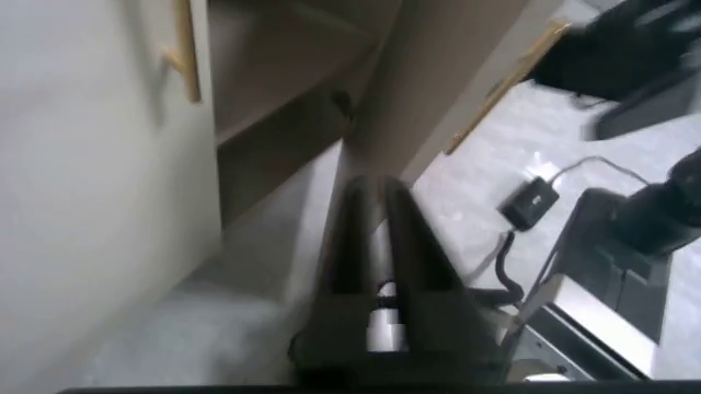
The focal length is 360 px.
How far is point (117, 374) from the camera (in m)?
0.622
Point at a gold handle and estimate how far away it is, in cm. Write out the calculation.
Location: (181, 58)
Edges: (163, 53), (193, 50)
Apparent size = sqrt((193 - 163)**2 + (53 - 50)**2) = 30 px
Physical size ~ 2.2 cm
Depth = focal length * physical size / apparent size = 360 * 2.2 / 30 = 26.4 cm
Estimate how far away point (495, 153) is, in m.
1.164
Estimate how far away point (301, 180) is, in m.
0.938
